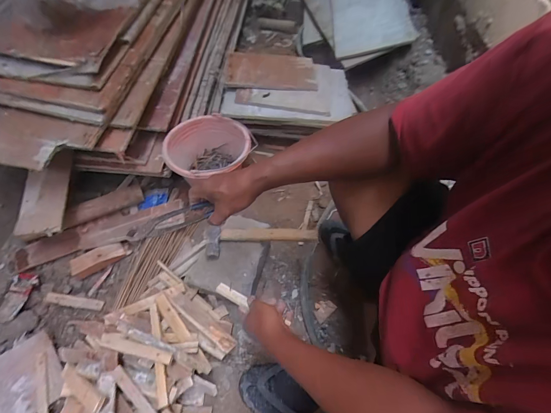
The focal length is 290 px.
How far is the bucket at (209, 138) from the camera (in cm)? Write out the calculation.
Edges: (162, 157), (251, 132)
Actual size ≈ 28.7 cm
Size in pixels = √((251 - 162)² + (157 - 132)²) = 92 px
Depth = focal length × actual size / size in pixels = 290 × 28.7 / 92 = 90.5 cm
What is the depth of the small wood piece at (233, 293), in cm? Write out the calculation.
Edges: (216, 286), (248, 304)
Actual size ≈ 6.9 cm
Size in pixels = √((248 - 216)² + (304 - 286)²) = 37 px
Depth = focal length × actual size / size in pixels = 290 × 6.9 / 37 = 54.1 cm
